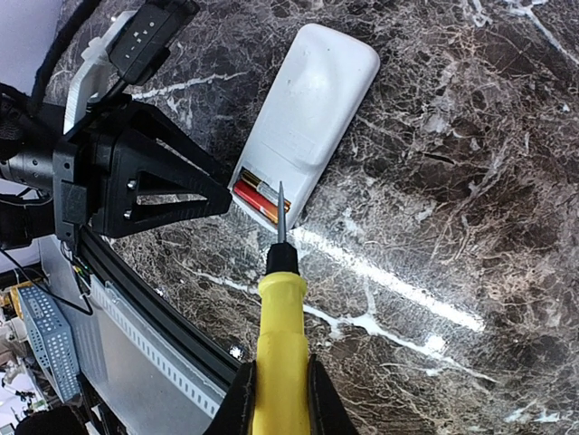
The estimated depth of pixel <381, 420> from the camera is 0.201 metres.
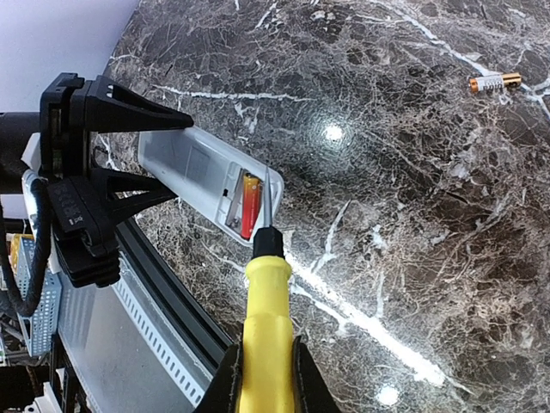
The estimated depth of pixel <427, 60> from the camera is 0.193 metres.
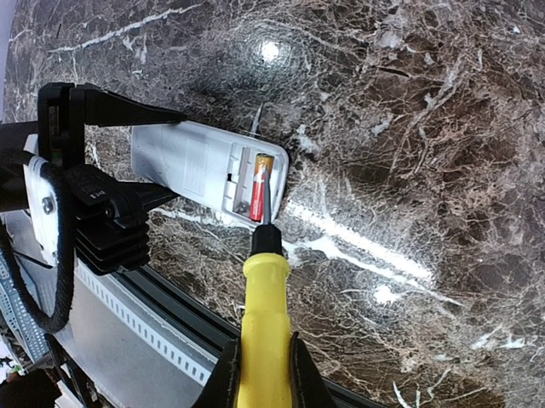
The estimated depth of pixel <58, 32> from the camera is 0.269 metres.
